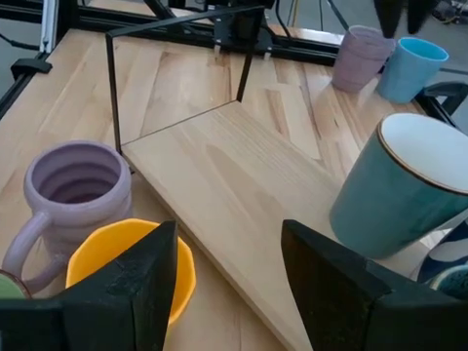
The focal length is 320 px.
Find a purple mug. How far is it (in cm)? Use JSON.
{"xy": [367, 49], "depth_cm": 57.3}
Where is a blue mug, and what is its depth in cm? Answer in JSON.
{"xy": [416, 59], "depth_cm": 57.9}
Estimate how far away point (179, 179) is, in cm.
35.8
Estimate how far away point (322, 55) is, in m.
0.699
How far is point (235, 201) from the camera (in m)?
0.348
